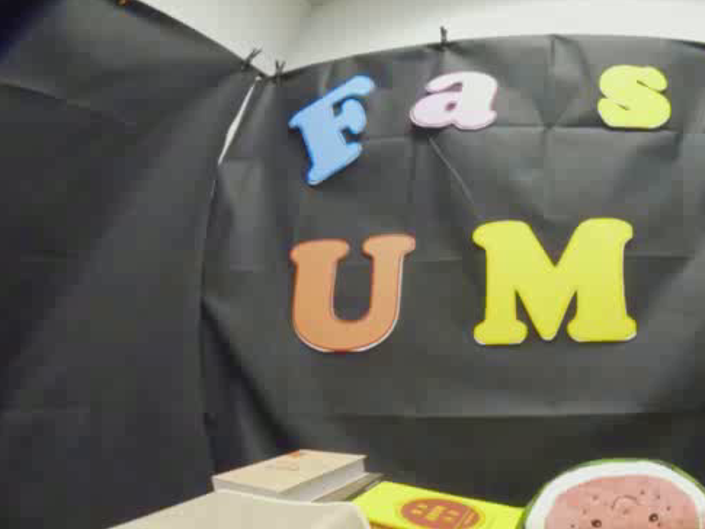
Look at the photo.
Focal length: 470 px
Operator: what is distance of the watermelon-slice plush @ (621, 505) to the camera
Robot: Approx. 19.6 inches
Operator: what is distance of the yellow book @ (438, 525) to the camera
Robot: Approx. 23.0 inches
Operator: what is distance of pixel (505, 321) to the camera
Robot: Approx. 39.0 inches
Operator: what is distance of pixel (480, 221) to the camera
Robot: Approx. 43.1 inches
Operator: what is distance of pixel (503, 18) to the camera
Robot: Approx. 53.0 inches
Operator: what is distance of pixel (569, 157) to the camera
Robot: Approx. 41.5 inches
